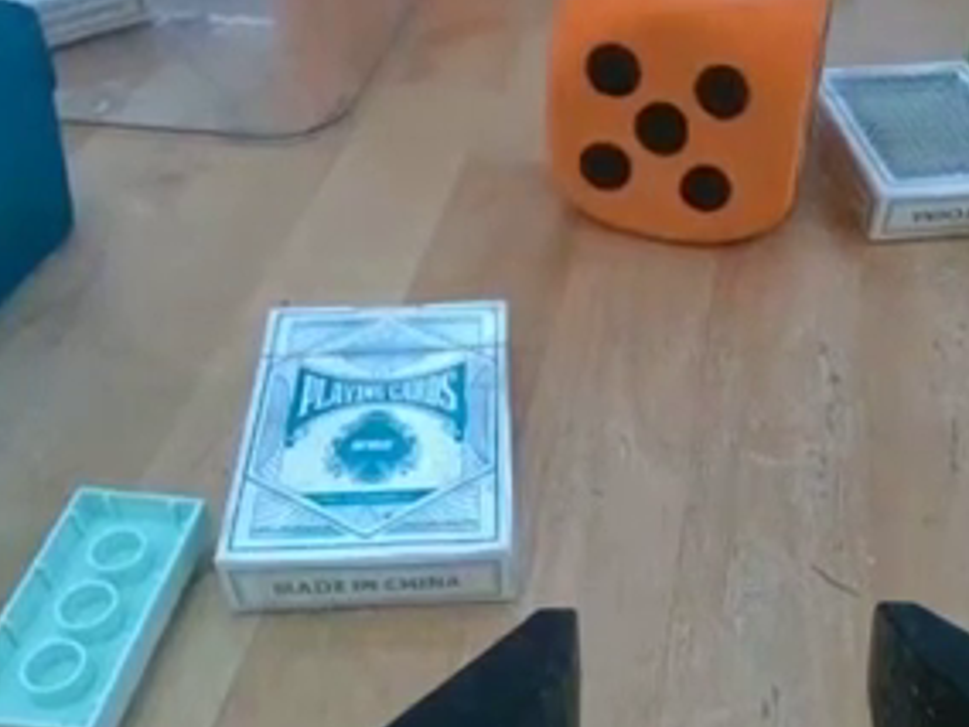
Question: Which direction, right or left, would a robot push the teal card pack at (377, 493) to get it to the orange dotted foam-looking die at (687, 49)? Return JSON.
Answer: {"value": "right"}

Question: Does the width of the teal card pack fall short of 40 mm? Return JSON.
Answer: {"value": false}

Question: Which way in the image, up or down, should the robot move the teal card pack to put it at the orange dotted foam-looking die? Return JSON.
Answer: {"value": "up"}

